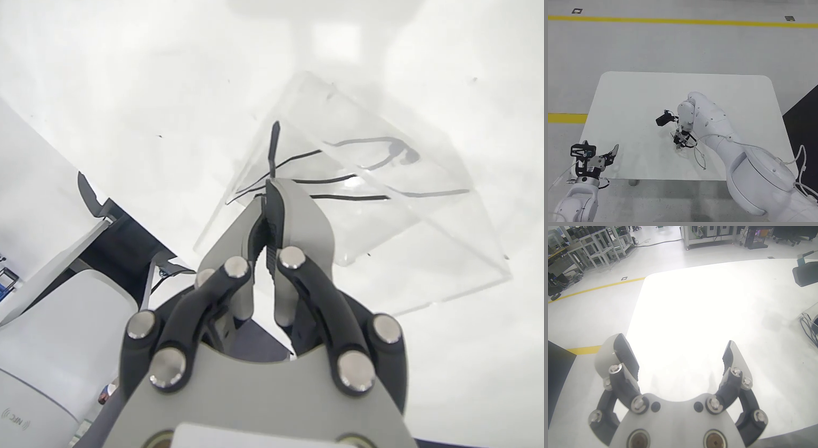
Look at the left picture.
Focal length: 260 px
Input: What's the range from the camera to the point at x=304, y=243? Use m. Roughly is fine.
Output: 0.10
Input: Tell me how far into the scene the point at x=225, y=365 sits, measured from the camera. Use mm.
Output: 65
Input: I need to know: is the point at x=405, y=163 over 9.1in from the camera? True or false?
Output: false
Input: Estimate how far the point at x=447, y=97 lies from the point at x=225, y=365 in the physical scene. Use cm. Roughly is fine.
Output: 11
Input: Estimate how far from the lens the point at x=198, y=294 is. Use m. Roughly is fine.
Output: 0.08
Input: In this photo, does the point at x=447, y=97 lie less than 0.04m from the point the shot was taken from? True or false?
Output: false
